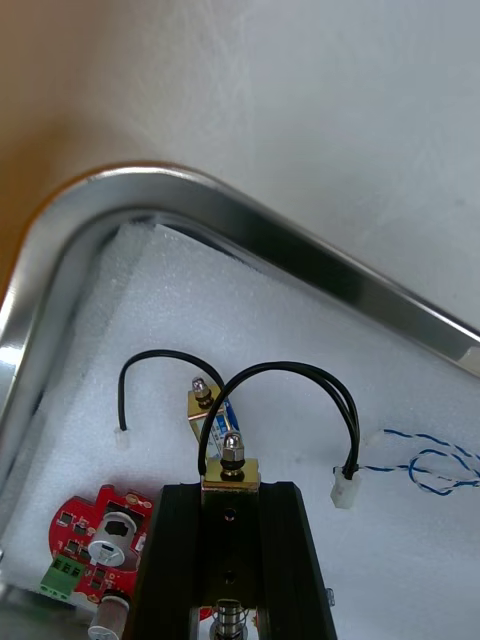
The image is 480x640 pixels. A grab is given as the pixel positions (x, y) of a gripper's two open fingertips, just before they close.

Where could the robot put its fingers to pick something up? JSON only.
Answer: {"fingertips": [[60, 602], [68, 534]]}

